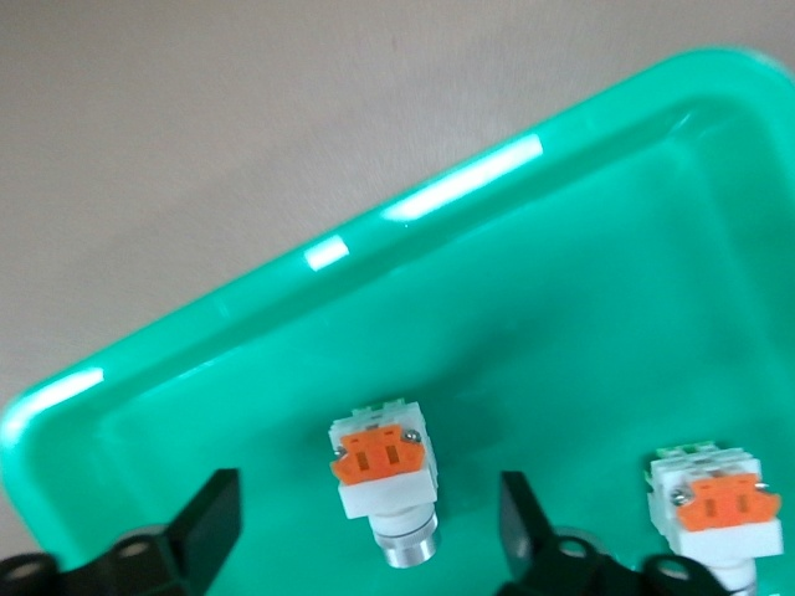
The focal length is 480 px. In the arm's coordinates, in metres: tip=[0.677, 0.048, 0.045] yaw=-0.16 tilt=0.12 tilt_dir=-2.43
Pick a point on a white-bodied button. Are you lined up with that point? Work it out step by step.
White-bodied button: at (385, 478)
Going straight down, the gripper lands at: (378, 456)
Offset right in the image ≈ 0.002 m
Offset up in the image ≈ -0.008 m
Image right, in the arm's axes = (cos(yaw), sin(yaw)) = (cos(-0.16), sin(-0.16)) = (0.987, -0.159)
Image up, in the arm's axes = (-sin(yaw), cos(yaw)) = (0.159, 0.987)
Move = offset right · image right + offset up · image up = 0.002 · (0.987, -0.159) + (-0.008) · (0.159, 0.987) = (0.001, -0.008) m
Target = tip + move = (0.677, 0.048) + (0.001, -0.008) = (0.678, 0.040) m
Distance to move = √(0.001² + (-0.008)²) = 0.008 m
Lined up (within 0.02 m)? 0.008 < 0.02, so yes
